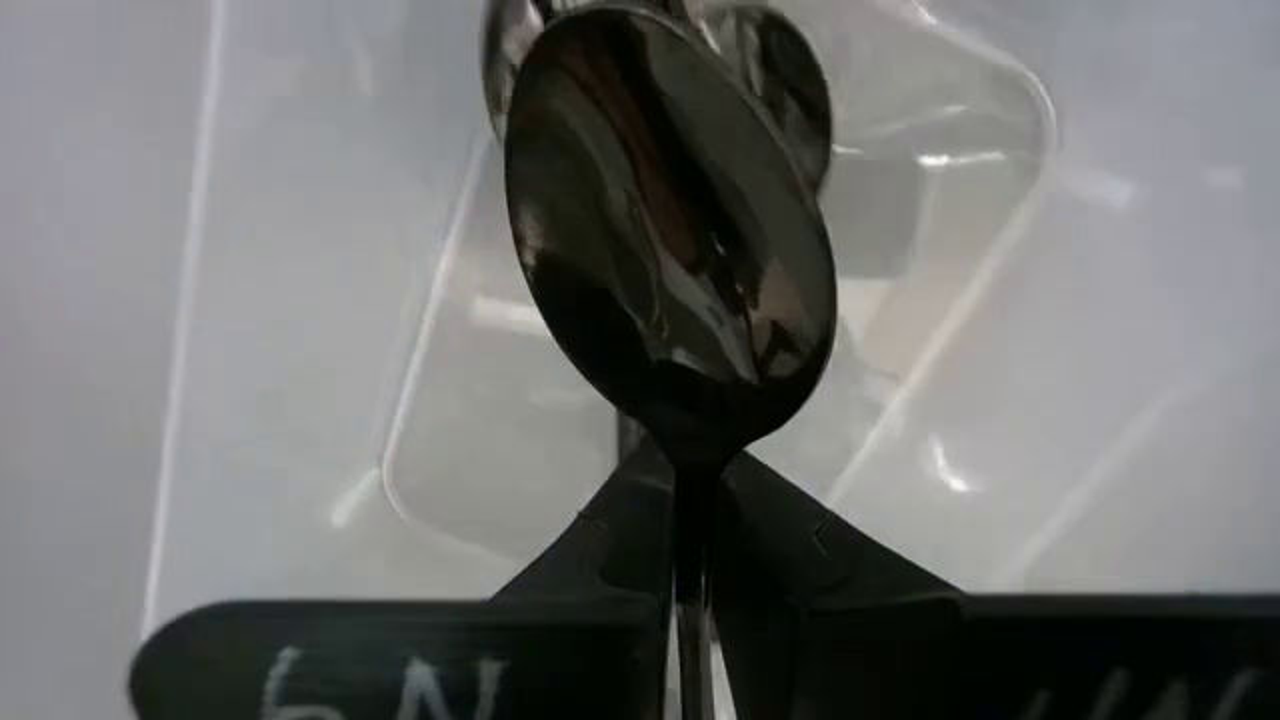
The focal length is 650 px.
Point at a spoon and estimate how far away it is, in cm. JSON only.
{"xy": [673, 247], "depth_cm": 7.8}
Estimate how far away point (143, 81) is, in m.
0.16
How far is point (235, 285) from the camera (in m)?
0.18
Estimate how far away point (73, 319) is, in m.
0.19
